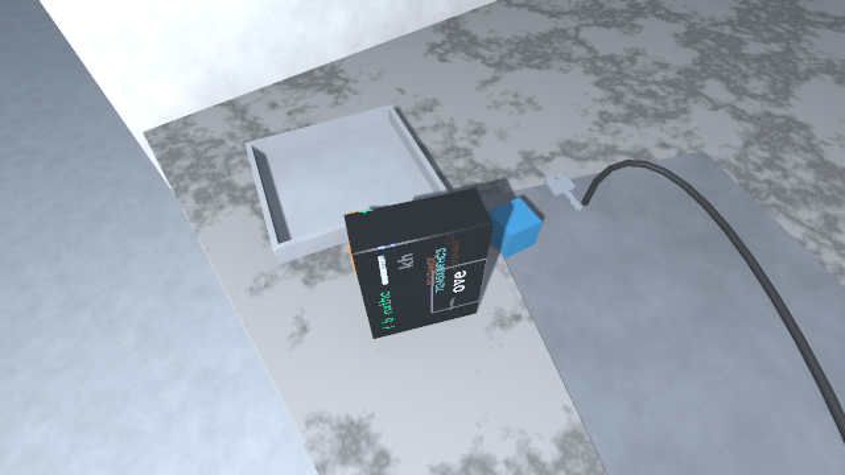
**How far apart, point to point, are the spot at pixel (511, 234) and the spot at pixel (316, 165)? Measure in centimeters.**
Roughly 21.9 centimeters.

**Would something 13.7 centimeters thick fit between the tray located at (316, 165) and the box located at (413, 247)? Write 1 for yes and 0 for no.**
0

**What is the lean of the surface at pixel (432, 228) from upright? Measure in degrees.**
Roughly 88 deg.

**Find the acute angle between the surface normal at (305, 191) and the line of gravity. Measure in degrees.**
Roughly 0 deg.

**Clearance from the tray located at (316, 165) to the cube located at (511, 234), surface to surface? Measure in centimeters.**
Roughly 4.6 centimeters.

